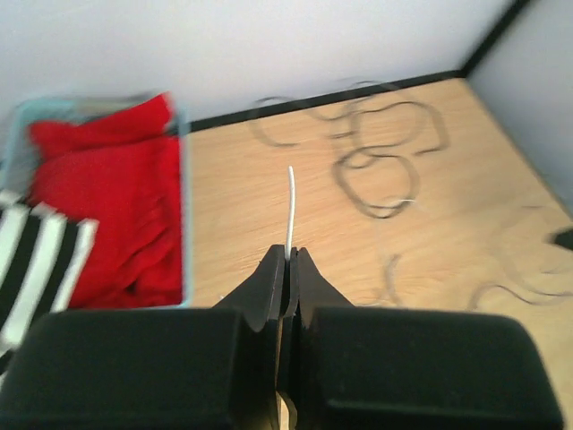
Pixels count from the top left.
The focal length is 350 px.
the red cloth at (116,206) range from camera: 0.446 m
the spot at pixel (457,221) depth (from camera): 0.605 m
the spot at pixel (567,61) camera depth: 0.654 m
